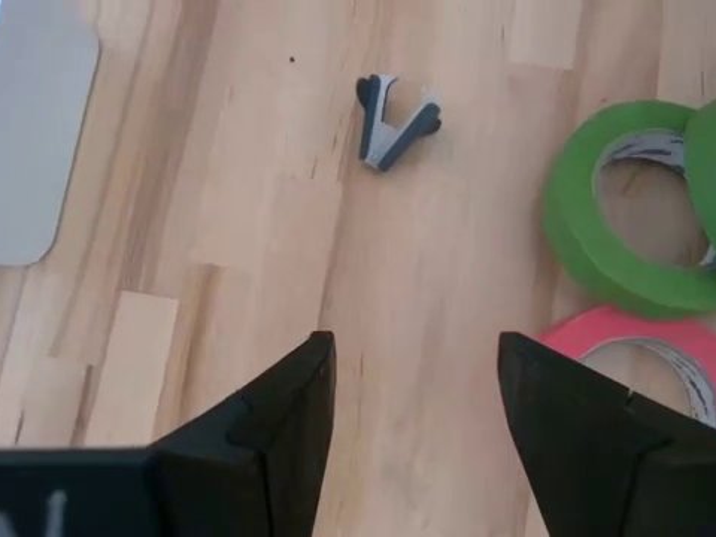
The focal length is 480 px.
<question>Can you tell if the spot at (537,315) is closer to the camera than the spot at (105,127)? (yes/no)</question>
<answer>yes</answer>
<question>As seen in the photo, which lies farther from the camera: the spot at (258,384) or the spot at (223,97)?</question>
<answer>the spot at (223,97)</answer>
<question>How far does the spot at (537,315) sit from the spot at (223,97) in centimeters?</question>
<answer>~25.1 centimeters</answer>
<question>How far off is the spot at (621,431) from whoever took this picture in centimeters?</question>
<answer>~6.2 centimeters</answer>
<question>Is the spot at (631,267) more in the foreground than the spot at (84,69)? (yes/no)</question>
<answer>yes</answer>
<question>How far are the spot at (84,69) and the spot at (621,431) from each other in centimeters?</question>
<answer>~39.2 centimeters</answer>
<question>How far off is the spot at (105,127) from the spot at (631,267) in centimeters?</question>
<answer>~34.5 centimeters</answer>
